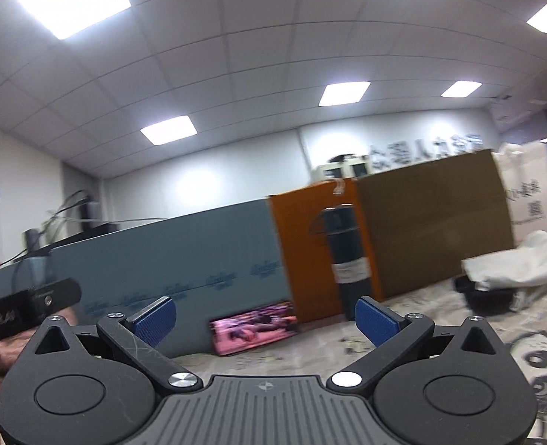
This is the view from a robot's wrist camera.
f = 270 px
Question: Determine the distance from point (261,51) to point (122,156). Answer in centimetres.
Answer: 254 cm.

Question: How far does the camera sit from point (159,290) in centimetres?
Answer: 49 cm.

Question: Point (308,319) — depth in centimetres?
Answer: 58 cm.

